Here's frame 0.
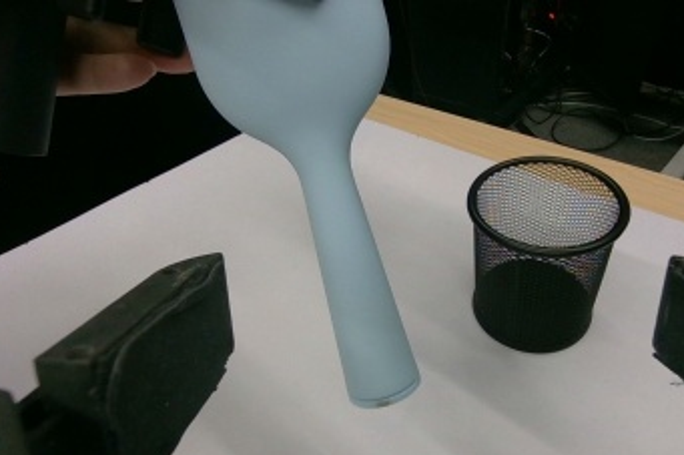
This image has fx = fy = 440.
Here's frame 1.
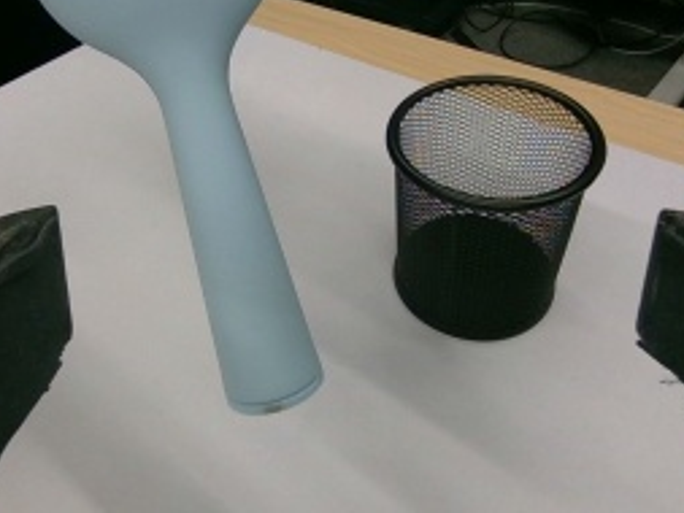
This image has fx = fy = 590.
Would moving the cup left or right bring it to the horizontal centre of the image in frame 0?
Left
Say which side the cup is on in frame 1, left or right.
Right
